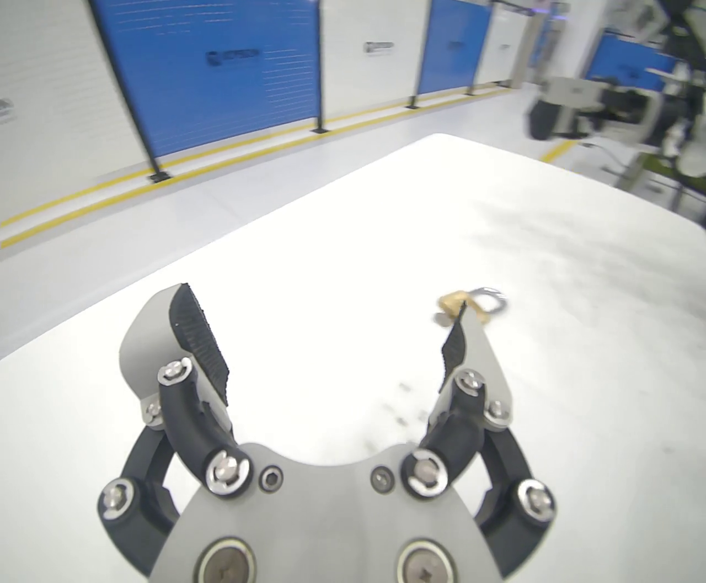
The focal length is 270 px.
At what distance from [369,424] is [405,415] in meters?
0.030

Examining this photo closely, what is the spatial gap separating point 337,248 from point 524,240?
270 millimetres

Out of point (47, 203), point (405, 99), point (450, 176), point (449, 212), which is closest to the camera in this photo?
point (449, 212)

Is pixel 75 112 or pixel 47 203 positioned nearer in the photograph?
pixel 75 112

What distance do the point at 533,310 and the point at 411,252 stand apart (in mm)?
152

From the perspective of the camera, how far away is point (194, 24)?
1.413m

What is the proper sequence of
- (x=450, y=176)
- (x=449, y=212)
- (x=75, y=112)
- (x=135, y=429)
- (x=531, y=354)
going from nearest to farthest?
1. (x=135, y=429)
2. (x=531, y=354)
3. (x=449, y=212)
4. (x=450, y=176)
5. (x=75, y=112)

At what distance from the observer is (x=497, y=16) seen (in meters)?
2.946

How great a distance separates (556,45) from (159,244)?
224.69 inches

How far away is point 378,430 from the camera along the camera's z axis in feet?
0.656

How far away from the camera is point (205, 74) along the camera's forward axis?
1.609 m

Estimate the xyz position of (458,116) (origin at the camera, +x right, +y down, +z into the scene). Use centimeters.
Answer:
(143.2, -205.7, 294.1)

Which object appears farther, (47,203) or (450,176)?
(47,203)

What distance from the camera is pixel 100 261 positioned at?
1.238m

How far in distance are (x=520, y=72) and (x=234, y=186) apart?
184.43 inches

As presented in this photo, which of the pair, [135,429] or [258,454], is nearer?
[258,454]

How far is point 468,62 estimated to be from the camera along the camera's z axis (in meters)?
3.146

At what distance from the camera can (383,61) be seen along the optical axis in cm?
241.1

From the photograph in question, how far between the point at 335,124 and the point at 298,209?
8.431 ft

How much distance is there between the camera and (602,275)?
1.058 feet

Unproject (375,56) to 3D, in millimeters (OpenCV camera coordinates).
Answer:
(390, -2204, 2335)

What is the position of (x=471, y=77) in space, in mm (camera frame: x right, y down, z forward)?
(1857, -2926, 3359)

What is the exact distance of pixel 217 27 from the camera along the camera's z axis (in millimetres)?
1497
